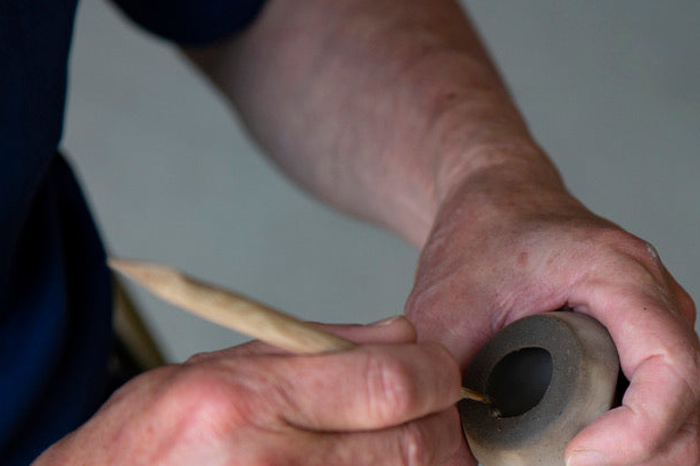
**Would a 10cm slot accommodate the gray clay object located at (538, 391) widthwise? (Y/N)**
Y

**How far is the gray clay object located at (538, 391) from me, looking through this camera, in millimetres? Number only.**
737

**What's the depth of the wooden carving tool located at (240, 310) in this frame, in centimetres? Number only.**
60.2

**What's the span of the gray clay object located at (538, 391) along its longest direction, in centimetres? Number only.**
7.6

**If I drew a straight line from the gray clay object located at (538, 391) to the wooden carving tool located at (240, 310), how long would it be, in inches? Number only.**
6.7

